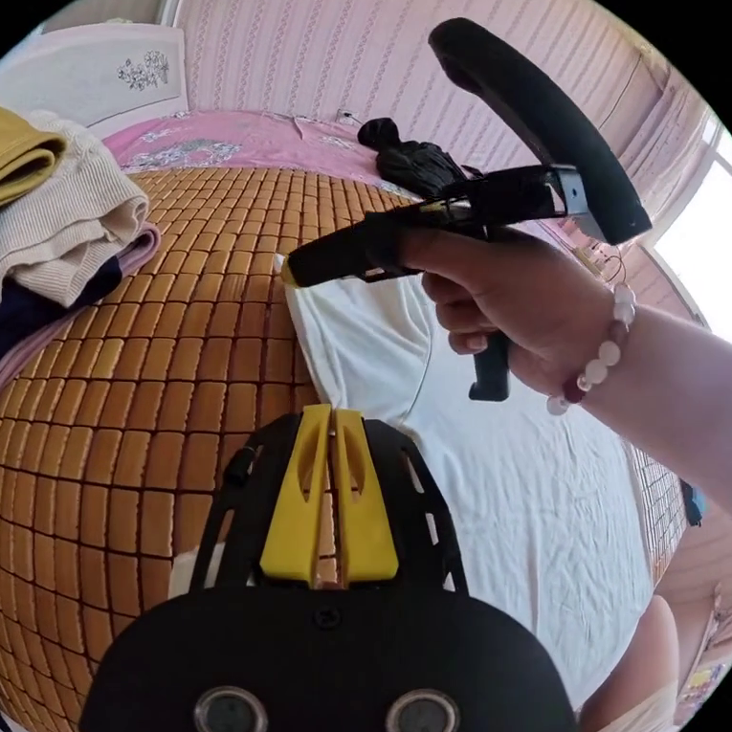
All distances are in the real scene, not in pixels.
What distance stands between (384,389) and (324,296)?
96mm

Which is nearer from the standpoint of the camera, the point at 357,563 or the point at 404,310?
the point at 357,563

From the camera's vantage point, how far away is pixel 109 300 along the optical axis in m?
0.173

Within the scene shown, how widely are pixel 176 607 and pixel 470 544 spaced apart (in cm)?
18.7

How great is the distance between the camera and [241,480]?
0.234 feet

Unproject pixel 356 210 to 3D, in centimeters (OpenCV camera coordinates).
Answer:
(-1.0, -24.3, 38.9)

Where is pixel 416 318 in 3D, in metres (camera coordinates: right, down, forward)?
(0.050, -0.047, 0.263)

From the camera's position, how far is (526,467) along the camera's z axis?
0.217 metres

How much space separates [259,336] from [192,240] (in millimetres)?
165

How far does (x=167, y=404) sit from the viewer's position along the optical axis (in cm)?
14.8

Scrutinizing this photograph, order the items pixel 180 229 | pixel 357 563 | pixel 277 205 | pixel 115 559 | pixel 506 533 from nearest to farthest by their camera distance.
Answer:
1. pixel 357 563
2. pixel 115 559
3. pixel 506 533
4. pixel 180 229
5. pixel 277 205

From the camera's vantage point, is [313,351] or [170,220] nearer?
[313,351]

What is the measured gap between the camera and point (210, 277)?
220 millimetres

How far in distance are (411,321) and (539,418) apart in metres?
0.176

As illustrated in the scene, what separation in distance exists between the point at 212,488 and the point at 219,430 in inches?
1.49

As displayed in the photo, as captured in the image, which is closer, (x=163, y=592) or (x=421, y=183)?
(x=163, y=592)

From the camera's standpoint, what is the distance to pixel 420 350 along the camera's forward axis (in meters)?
0.239

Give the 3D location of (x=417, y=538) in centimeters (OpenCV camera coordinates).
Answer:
(1.5, 4.5, 6.2)

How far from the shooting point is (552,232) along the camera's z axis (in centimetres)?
108.8

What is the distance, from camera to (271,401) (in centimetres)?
17.5

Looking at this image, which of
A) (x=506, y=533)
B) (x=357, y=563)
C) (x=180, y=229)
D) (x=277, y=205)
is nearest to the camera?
(x=357, y=563)

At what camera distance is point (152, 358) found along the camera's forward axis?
16.1 cm

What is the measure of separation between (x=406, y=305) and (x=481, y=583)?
0.811 feet
